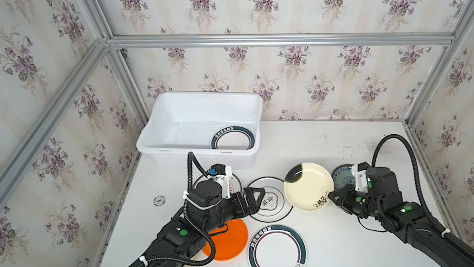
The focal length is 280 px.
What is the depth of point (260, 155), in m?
1.105
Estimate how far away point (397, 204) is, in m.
0.646
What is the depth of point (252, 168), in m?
1.071
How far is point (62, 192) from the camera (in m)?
0.776
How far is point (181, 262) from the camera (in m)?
0.534
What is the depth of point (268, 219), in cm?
92.3
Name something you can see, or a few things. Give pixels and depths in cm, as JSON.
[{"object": "aluminium frame top bar", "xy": [115, 42], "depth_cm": 95.3}, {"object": "green rimmed white plate", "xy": [277, 254], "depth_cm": 85.5}]
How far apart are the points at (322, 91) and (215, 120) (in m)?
0.485
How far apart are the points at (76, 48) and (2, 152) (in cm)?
38.6
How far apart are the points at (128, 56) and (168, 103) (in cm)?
22.8
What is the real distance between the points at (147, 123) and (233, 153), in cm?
35.7
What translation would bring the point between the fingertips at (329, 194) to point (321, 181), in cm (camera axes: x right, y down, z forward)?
-2.2, -3.7, 1.7
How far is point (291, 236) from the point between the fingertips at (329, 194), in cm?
18.8
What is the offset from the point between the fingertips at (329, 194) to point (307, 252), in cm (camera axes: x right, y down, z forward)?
-6.3, 17.9, 1.5
